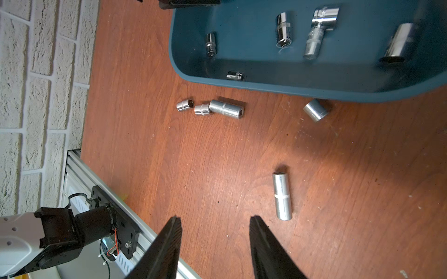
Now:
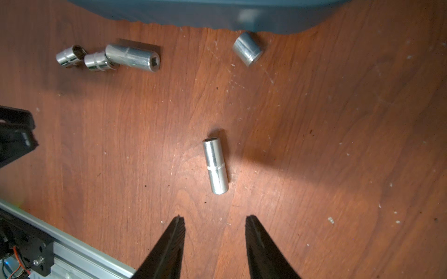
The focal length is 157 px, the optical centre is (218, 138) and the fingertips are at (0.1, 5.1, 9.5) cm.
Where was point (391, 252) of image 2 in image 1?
out of view
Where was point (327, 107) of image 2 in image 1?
[393, 161]
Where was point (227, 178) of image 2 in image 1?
[291, 208]
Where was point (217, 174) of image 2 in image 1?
[283, 202]
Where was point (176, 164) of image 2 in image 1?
[246, 189]
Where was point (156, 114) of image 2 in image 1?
[235, 148]
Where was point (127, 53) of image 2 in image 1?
[223, 107]
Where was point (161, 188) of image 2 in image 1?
[231, 206]
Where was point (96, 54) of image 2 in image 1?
[202, 105]
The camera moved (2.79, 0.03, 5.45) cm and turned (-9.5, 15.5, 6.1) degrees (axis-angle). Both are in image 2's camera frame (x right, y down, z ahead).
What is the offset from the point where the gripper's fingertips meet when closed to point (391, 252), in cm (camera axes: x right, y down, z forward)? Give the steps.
Match in image 1: out of view, so can't triangulate
Depth by eye ~ 13.2 cm
Right of the camera ~ 14.7 cm
Down from the camera ~ 9.0 cm
Offset = (right, down, depth) - fingertips = (14.7, 9.0, 13.2) - (0.1, 5.1, 9.5) = (14.6, 3.9, 3.7) cm
Between the fingers? no
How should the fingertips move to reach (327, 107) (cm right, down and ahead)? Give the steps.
Match in image 1: (393, 161)
Lens distortion: small, but non-square pixels can throw off triangulation
Depth by eye ~ 12.3 cm
Right of the camera ~ 8.6 cm
Down from the camera ~ -2.2 cm
Offset = (right, down, depth) - fingertips = (8.6, -2.2, 12.3) - (0.1, 5.1, 9.5) = (8.5, -7.3, 2.8) cm
Between the fingers? no
